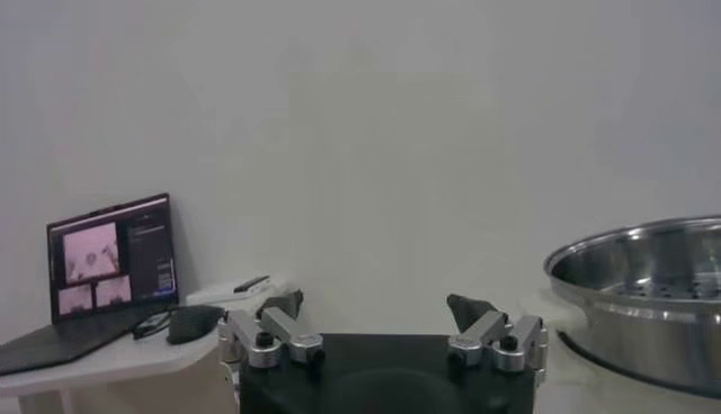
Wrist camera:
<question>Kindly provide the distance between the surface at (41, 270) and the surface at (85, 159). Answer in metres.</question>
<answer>Around 0.317 m</answer>
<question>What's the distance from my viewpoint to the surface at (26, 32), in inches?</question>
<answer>Around 36.7 in</answer>
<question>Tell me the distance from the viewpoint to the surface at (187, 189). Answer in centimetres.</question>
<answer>Around 85.6 cm</answer>
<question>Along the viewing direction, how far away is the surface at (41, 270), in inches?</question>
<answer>Around 37.3 in</answer>
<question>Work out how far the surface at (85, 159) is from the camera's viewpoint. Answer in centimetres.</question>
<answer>Around 91.3 cm</answer>
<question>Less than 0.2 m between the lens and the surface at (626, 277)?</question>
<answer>No</answer>
